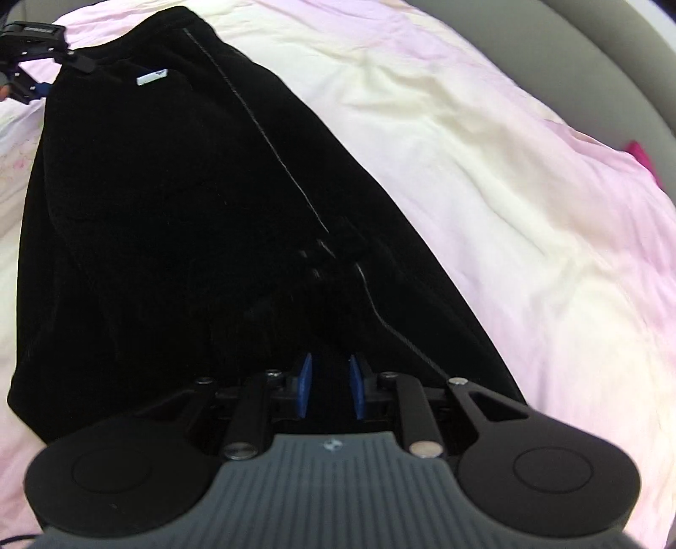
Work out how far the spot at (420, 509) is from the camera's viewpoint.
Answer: Close to 0.041 metres.
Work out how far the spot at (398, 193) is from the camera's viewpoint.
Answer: Close to 0.257 metres.
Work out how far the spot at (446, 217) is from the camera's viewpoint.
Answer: Close to 0.260 metres.
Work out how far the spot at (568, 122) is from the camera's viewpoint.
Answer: Close to 0.523 metres.
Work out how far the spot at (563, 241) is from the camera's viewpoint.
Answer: Close to 0.292 metres.
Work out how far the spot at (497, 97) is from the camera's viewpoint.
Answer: Close to 0.293 metres.
